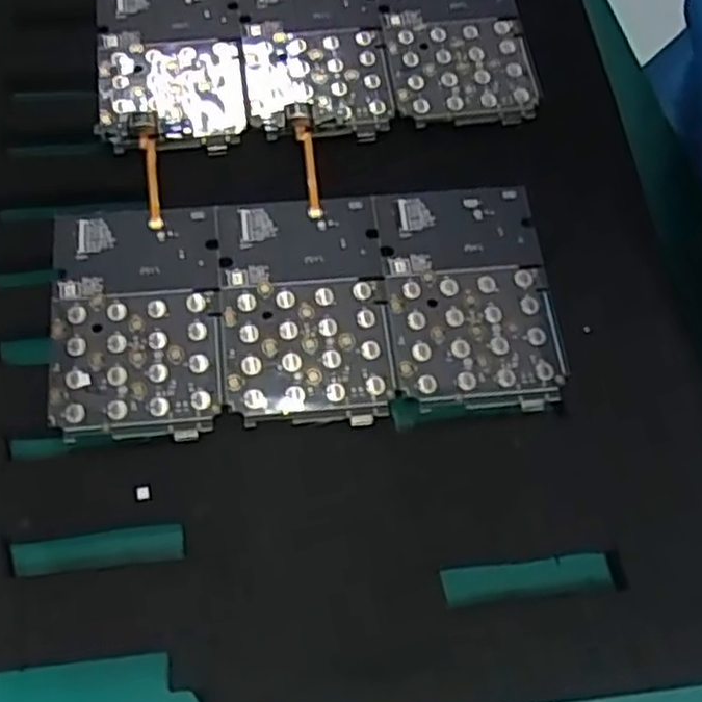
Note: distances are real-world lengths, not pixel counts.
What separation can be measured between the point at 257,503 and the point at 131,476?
0.04 meters

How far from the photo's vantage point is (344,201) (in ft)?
0.92

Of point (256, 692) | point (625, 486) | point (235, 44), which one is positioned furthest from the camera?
point (235, 44)

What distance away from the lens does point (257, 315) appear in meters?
0.26

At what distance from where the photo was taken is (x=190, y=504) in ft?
0.81

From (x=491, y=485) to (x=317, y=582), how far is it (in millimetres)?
63

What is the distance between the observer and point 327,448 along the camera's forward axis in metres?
0.26

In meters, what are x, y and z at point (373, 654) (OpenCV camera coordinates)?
(0.006, 0.088, 0.240)

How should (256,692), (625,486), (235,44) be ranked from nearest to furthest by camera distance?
(256,692) < (625,486) < (235,44)

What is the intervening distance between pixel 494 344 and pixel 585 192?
81mm

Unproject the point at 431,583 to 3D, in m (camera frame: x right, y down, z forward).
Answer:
(0.024, 0.070, 0.247)

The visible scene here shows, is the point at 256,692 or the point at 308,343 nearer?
the point at 256,692

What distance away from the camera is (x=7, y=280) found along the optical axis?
10.68 inches

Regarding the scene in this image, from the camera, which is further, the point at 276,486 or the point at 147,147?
the point at 147,147

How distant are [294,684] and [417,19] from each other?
0.791ft

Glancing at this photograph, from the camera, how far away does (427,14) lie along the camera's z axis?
310 millimetres

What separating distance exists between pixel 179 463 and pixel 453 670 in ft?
0.33

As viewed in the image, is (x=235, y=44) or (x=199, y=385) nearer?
(x=199, y=385)

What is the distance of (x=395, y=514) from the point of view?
10.03 inches

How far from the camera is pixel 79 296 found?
26.0 centimetres

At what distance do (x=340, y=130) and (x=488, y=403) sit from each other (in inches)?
4.45

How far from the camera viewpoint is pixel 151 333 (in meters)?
0.26

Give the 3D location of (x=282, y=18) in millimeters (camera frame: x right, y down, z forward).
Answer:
(-27, -130, 303)
